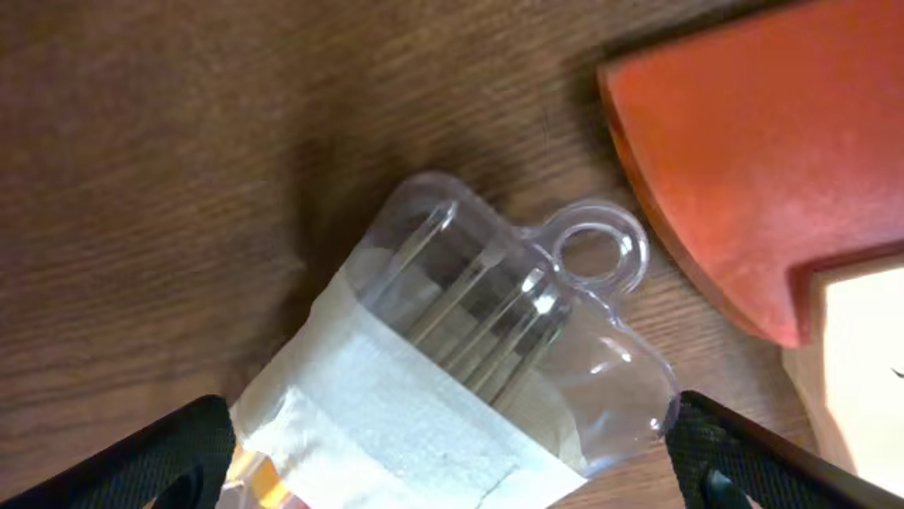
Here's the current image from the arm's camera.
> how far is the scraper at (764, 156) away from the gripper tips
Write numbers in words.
Eight centimetres
